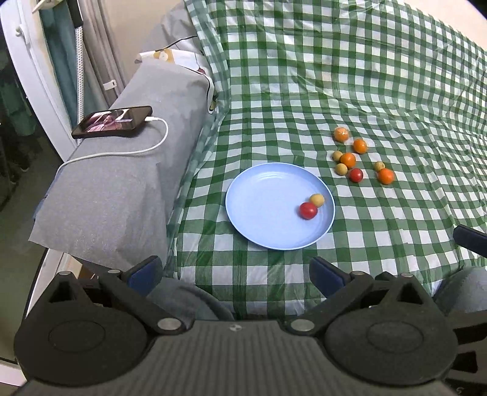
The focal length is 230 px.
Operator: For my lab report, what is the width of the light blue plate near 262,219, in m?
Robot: 0.198m.
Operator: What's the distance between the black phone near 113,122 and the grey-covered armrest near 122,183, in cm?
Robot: 13.3cm.
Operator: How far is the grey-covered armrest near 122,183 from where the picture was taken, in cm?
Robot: 28.3cm.
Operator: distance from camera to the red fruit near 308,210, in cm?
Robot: 38.2cm.
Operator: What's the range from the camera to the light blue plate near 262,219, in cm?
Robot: 39.4cm.
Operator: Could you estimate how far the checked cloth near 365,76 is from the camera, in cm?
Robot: 57.9cm.
